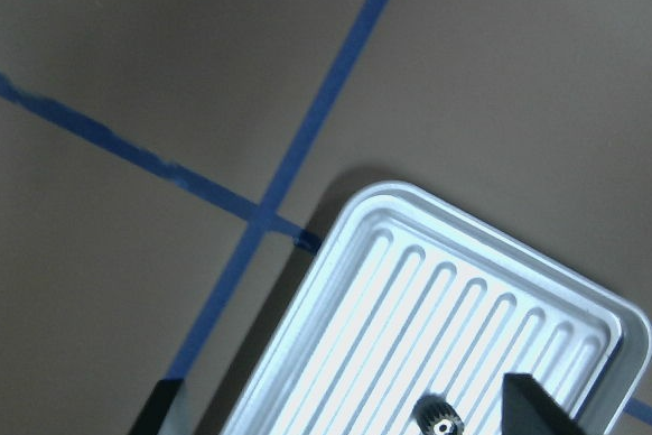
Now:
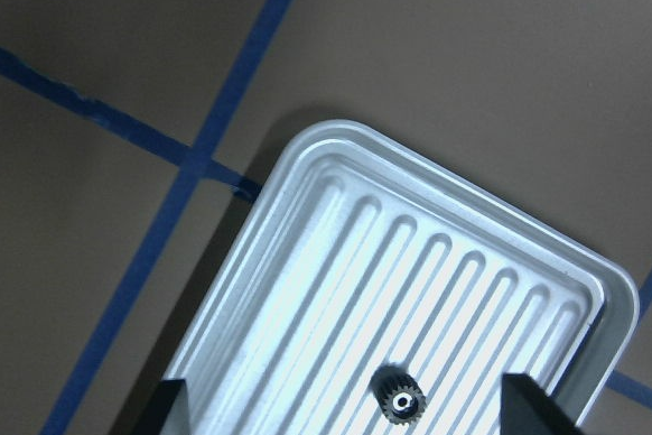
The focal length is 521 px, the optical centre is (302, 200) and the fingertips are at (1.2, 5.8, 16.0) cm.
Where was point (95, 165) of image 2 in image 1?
[176, 221]
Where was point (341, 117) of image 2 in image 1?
[392, 178]
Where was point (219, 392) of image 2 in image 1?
[279, 421]
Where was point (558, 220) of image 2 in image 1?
[582, 265]
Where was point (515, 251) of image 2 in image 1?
[543, 292]
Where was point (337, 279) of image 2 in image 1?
[385, 319]
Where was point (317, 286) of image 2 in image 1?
[367, 325]
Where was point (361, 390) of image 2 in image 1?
[405, 417]
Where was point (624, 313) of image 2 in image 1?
[640, 346]
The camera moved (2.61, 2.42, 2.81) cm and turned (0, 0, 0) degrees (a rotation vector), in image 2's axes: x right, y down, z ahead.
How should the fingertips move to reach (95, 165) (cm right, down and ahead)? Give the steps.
In image 1: (176, 221)
Lens distortion: small
With the camera's turn undone = (176, 221) rotated by (0, 0, 0) degrees = (176, 221)
Shift in x = 176 - 95 = 81 px
Pixels from centre = 176 - 302 = -126 px
Depth = (focal length · move right - pixels from centre · move ahead) / shift = (521 · 2.61 - (-126) · 2.81) / 81 = (1359.81 - (-354.06)) / 81 = 1713.87 / 81 = 21.2 cm
Right of the camera = (x - centre x) · depth / focal length = (95 - 302) · 21.2 / 521 = -8.4 cm
Down from the camera = (y - centre y) · depth / focal length = (165 - 200) · 21.2 / 521 = -1.4 cm
From the fingertips = (right, down, depth) - fingertips = (-8.4, -1.4, 21.2) - (1.2, 5.8, 16.0) = (-9.6, -7.2, 5.2) cm
Between the fingers? no
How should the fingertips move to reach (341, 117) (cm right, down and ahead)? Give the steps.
In image 1: (392, 178)
Lens distortion: small
With the camera's turn undone = (392, 178) rotated by (0, 0, 0) degrees = (392, 178)
Shift in y = 178 - 117 = 61 px
Pixels from centre = 178 - 200 = -22 px
Depth = (focal length · move down - pixels from centre · move ahead) / shift = (521 · 2.42 - (-22) · 2.81) / 61 = (1260.82 - (-61.82)) / 61 = 1322.64 / 61 = 21.7 cm
Right of the camera = (x - centre x) · depth / focal length = (341 - 302) · 21.7 / 521 = 1.6 cm
Down from the camera = (y - centre y) · depth / focal length = (117 - 200) · 21.7 / 521 = -3.5 cm
From the fingertips = (right, down, depth) - fingertips = (1.6, -3.5, 21.7) - (1.2, 5.8, 16.0) = (0.4, -9.3, 5.7) cm
Between the fingers? no
